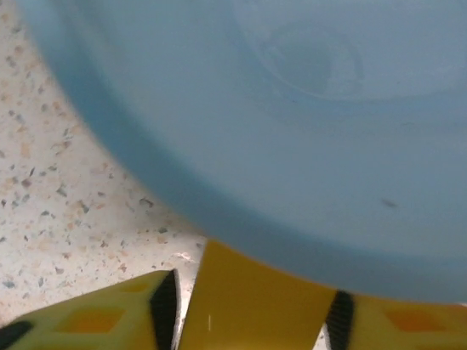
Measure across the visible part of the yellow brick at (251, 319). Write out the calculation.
Real size ~ 3.1 cm
Endpoints: (191, 302), (315, 339)
Size in the image = sqrt((315 - 191)**2 + (339 - 302)**2) = 129 px
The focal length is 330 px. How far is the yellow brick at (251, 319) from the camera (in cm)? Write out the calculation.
Distance = focal length * real size / size in the image = 330 * 3.1 / 129 = 7.9 cm
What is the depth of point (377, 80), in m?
0.093
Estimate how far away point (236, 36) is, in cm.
9.4
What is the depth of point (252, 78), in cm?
9.6
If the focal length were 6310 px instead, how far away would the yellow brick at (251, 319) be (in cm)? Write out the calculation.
Distance = focal length * real size / size in the image = 6310 * 3.1 / 129 = 151.6 cm
